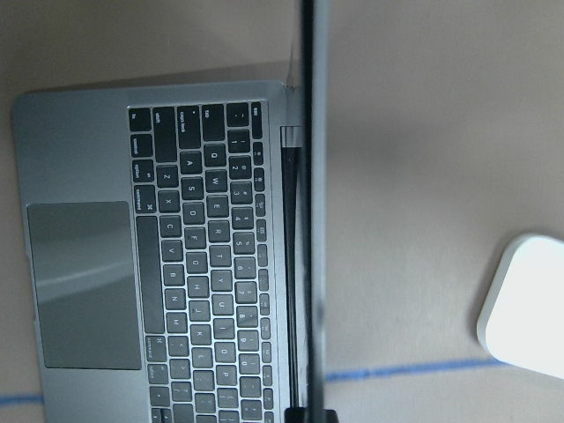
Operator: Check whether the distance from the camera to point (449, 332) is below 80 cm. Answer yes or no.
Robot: Yes.
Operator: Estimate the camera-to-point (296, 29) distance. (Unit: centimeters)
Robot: 33.5 cm.
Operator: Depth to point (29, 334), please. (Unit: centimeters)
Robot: 33.7 cm.
